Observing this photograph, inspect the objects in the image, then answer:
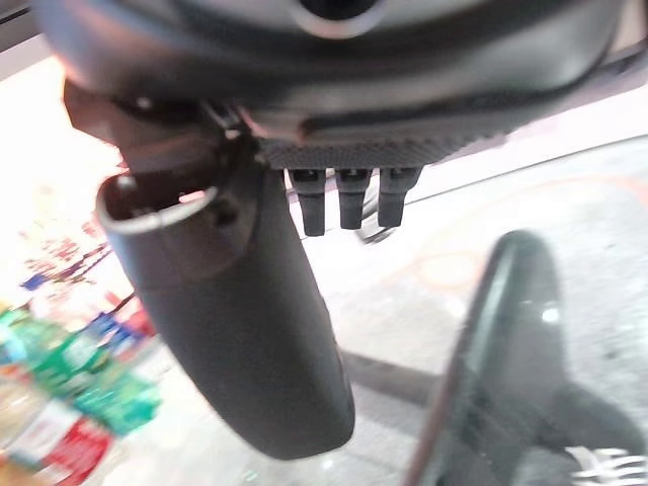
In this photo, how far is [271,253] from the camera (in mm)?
61

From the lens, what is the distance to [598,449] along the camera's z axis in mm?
127

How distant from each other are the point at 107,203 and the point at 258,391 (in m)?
0.05

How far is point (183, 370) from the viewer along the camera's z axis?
0.07m

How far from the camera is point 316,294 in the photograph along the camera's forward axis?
7.6 cm

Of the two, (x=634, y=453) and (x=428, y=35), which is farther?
(x=634, y=453)

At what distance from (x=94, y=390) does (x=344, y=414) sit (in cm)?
38.9

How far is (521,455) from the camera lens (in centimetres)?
14.6

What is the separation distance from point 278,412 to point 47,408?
0.38 m

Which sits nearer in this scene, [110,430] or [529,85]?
[529,85]

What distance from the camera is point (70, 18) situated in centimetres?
3.9

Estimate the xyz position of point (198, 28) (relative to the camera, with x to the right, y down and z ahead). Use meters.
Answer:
(-0.016, -0.029, 0.039)

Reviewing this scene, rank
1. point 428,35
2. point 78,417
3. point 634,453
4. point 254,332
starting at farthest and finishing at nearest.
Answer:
point 78,417
point 634,453
point 254,332
point 428,35

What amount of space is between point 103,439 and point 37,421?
0.07m

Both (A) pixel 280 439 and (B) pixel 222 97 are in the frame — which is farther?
(A) pixel 280 439

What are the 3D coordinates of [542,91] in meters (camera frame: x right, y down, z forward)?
(0.034, -0.025, 0.046)

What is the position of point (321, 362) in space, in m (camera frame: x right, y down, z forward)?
(-0.001, 0.027, 0.076)

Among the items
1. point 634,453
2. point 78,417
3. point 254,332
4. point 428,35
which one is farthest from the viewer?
point 78,417

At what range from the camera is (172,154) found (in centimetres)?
5.1

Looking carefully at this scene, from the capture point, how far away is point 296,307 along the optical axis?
0.07m

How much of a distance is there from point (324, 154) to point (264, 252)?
0.94 inches

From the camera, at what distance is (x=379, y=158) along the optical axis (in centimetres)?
6.4

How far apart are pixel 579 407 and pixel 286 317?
0.16 meters
